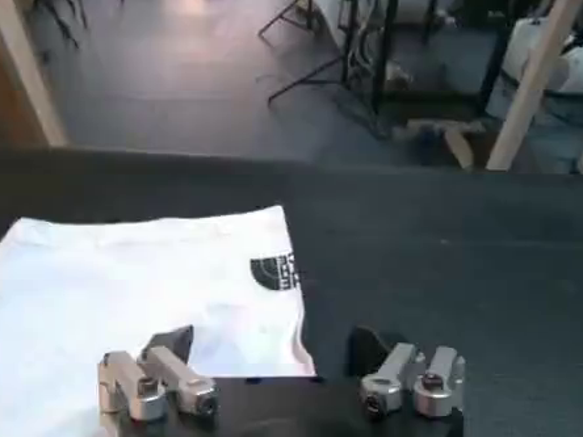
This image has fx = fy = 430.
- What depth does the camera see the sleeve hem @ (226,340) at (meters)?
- I'd estimate 0.212 m.
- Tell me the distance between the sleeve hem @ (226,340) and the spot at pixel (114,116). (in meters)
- Around 2.206 m.
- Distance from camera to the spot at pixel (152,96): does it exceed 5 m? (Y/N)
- N
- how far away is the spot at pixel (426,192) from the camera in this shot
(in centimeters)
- The depth is 31.0 cm.
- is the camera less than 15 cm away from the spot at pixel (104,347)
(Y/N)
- N
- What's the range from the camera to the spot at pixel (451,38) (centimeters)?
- Its depth is about 312.3 cm.
